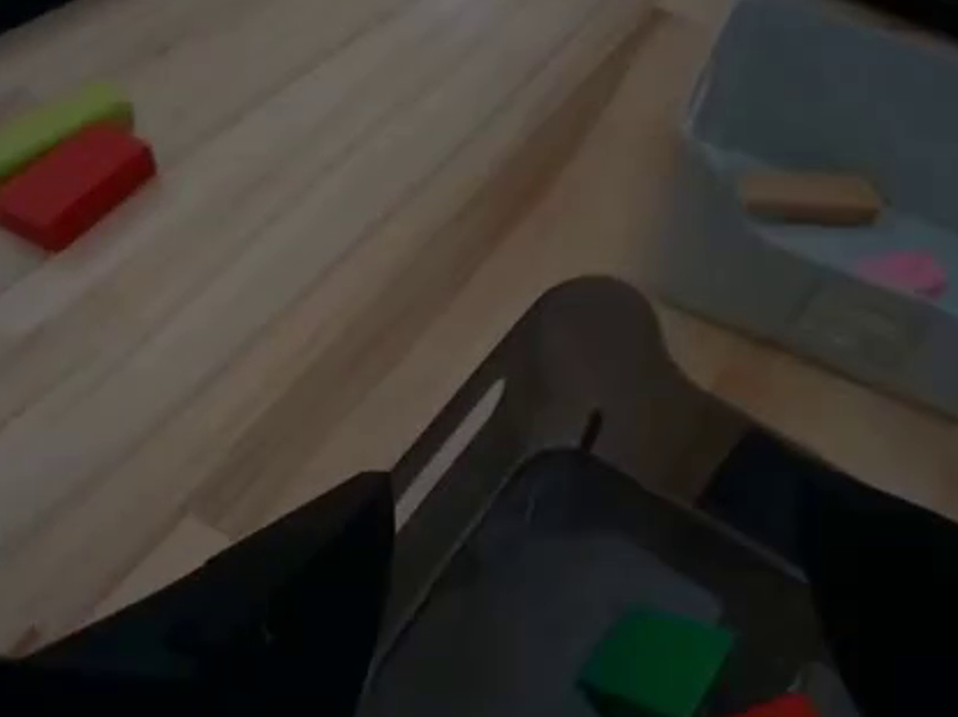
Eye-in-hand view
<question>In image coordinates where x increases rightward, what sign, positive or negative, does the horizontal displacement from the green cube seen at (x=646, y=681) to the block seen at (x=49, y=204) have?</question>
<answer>Negative.</answer>
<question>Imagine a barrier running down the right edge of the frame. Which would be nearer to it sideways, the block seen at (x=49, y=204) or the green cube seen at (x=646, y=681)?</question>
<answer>The green cube.</answer>
